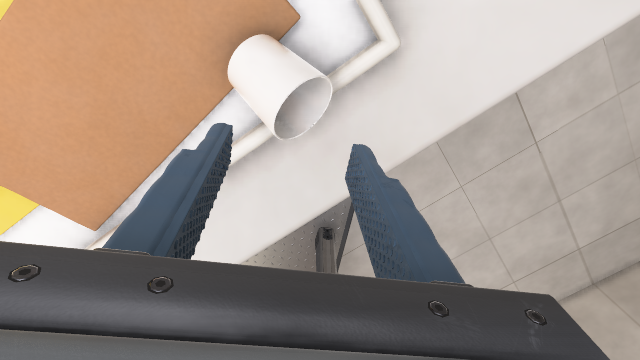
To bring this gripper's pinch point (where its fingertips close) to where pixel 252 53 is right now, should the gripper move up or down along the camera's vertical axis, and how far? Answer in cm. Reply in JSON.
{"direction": "up", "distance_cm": 9.7}

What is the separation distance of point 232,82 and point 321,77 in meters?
0.085

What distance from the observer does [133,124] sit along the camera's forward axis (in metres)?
0.370

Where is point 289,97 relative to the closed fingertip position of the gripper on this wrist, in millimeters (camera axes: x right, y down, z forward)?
(-15, -70, 156)

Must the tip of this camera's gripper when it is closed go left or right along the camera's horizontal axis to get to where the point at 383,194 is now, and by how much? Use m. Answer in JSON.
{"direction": "right", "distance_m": 0.045}

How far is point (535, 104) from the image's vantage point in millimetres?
1191

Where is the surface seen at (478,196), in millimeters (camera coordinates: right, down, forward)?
(612, 64, 1339)

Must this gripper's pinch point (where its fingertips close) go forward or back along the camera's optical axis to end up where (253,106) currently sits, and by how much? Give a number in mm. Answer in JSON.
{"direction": "forward", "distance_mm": 110}

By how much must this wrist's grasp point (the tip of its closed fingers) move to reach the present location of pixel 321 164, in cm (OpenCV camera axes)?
(1.9, -0.3, 23.0)

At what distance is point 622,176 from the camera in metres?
1.350

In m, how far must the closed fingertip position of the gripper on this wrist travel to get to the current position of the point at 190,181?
0.086

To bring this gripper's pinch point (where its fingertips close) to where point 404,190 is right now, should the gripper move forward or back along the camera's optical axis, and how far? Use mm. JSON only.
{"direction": "back", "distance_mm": 50}

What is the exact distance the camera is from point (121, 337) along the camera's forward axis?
58 mm

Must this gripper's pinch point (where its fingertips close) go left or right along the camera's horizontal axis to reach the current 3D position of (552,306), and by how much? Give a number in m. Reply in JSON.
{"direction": "right", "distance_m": 0.074}

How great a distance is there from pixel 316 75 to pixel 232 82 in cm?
8.8

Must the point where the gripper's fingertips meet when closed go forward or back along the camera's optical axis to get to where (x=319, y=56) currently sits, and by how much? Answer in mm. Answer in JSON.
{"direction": "forward", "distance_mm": 161}

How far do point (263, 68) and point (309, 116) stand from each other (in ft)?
0.239

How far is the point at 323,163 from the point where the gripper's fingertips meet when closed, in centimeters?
23.1

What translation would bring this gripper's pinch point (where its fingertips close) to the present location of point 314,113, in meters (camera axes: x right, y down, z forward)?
(0.011, -0.051, 0.146)

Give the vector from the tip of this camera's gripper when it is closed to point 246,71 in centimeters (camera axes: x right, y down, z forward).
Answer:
(-4.9, -8.1, 10.2)
